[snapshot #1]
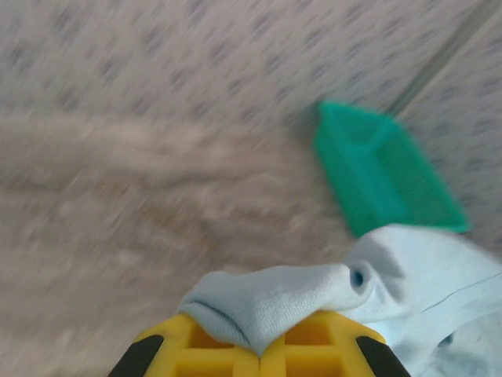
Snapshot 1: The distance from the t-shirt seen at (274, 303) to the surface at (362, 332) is 0.8 inches.
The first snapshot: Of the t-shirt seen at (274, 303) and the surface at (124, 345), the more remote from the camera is the surface at (124, 345).
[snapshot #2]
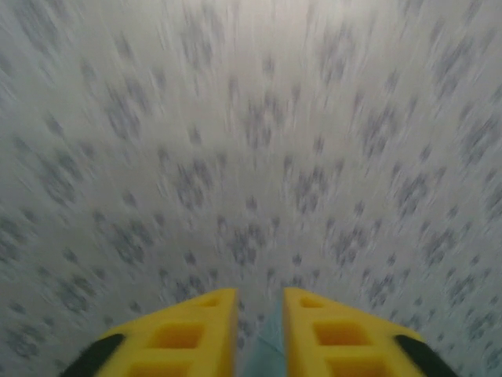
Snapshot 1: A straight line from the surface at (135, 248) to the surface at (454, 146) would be 29.3 inches long.
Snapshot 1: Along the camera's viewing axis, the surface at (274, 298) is 2.7 inches out.
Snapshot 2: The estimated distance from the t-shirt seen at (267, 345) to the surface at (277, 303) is 2.8 inches.
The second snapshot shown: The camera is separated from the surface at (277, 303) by 14.2 inches.
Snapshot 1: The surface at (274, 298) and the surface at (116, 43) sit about 20.2 inches from each other.
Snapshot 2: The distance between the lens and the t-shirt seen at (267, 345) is 15.3 inches.
